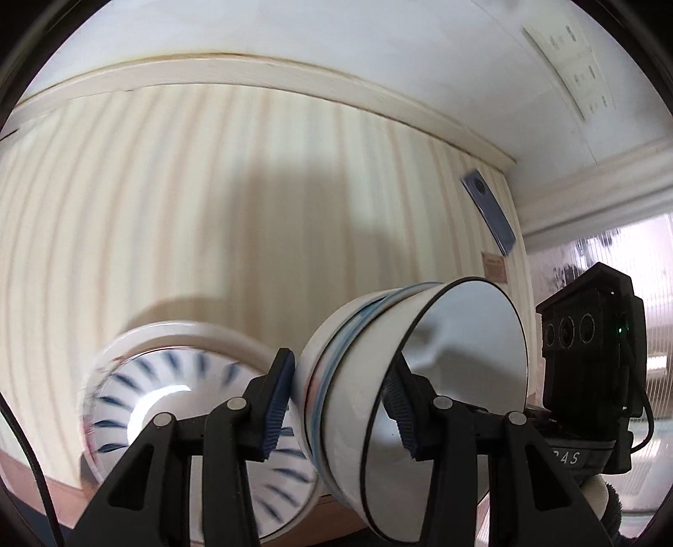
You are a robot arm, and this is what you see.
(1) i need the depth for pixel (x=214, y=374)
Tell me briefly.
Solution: Depth: 17.0 centimeters.
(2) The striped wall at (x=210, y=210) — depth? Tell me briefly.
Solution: About 21.0 centimeters.
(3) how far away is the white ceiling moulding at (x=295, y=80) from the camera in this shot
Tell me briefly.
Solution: 25.0 centimeters, roughly.
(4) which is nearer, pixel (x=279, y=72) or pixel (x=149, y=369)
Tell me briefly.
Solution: Pixel (x=149, y=369) is in front.
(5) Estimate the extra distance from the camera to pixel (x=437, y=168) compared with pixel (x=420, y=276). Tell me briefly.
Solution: Something like 5.2 centimeters.
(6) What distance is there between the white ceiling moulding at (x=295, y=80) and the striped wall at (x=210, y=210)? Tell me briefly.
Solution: About 20.8 centimeters apart.
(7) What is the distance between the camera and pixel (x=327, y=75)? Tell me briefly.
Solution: 25.1 centimeters from the camera.
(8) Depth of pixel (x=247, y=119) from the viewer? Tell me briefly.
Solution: Around 23.6 centimeters.
